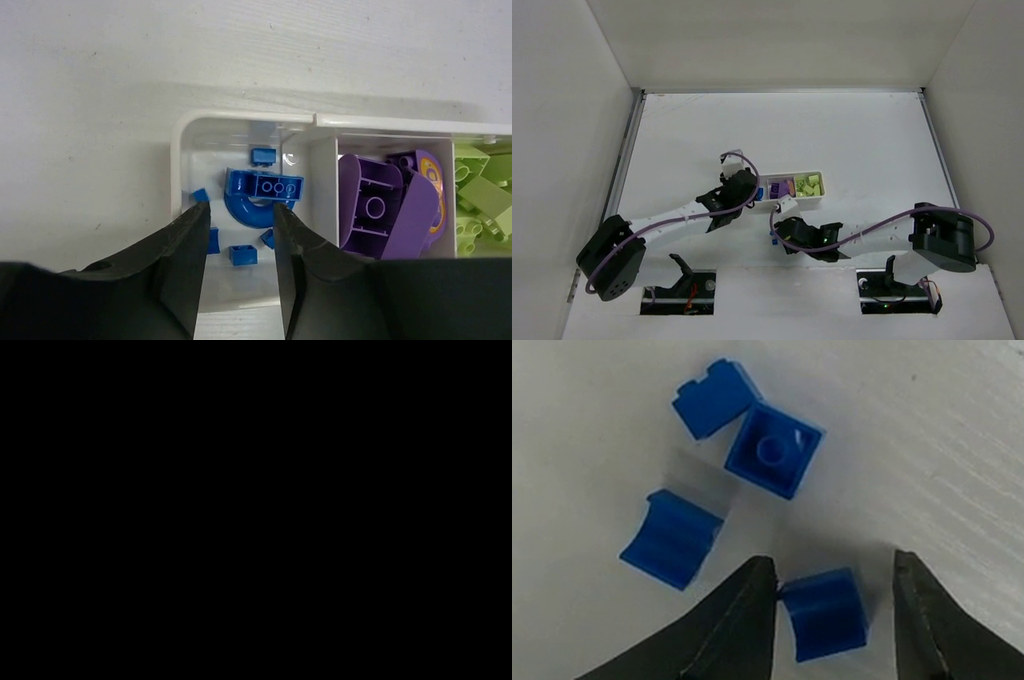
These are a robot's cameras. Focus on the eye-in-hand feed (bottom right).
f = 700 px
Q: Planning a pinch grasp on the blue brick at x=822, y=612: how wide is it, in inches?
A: 0.6 in
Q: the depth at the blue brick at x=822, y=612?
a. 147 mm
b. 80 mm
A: a
